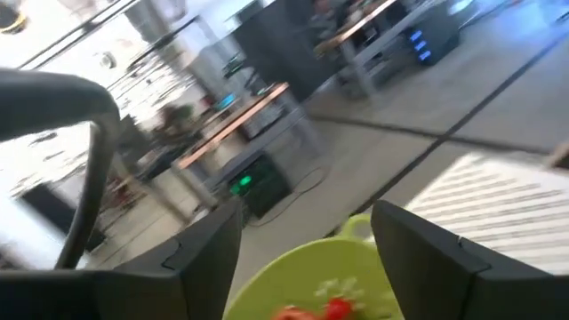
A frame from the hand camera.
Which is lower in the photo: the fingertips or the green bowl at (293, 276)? In the photo, the green bowl at (293, 276) appears lower than the fingertips.
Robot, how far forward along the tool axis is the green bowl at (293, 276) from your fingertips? Looks like 0.084 metres.
